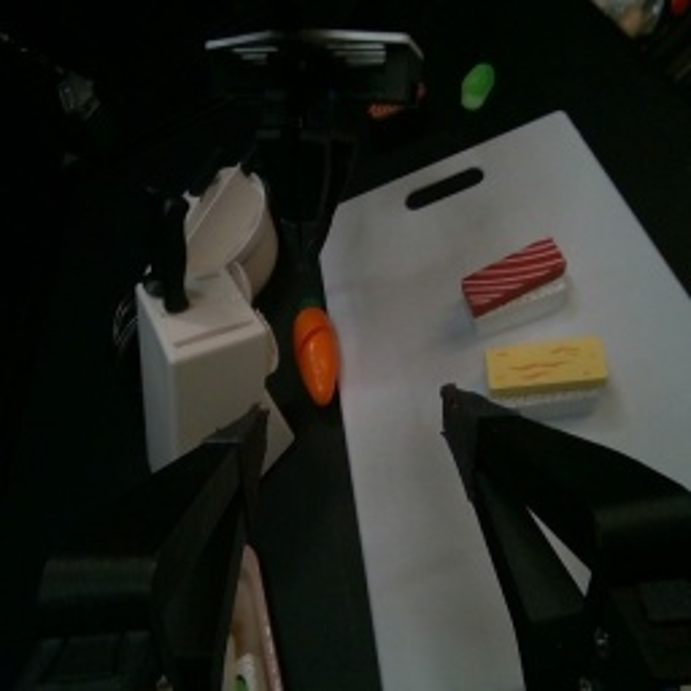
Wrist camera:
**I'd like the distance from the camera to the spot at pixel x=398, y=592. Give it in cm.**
Close to 28.8cm.

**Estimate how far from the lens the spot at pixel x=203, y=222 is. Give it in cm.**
Close to 41.8cm.

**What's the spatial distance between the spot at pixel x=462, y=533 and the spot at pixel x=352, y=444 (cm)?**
About 9.9cm.

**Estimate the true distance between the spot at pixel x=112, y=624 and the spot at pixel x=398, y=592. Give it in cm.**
Best guess: 24.9cm.

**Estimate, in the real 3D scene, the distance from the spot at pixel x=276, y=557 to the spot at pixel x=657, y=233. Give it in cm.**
approx 37.3cm

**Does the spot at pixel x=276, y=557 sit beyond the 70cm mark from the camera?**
No.

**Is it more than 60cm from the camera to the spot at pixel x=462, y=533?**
No.

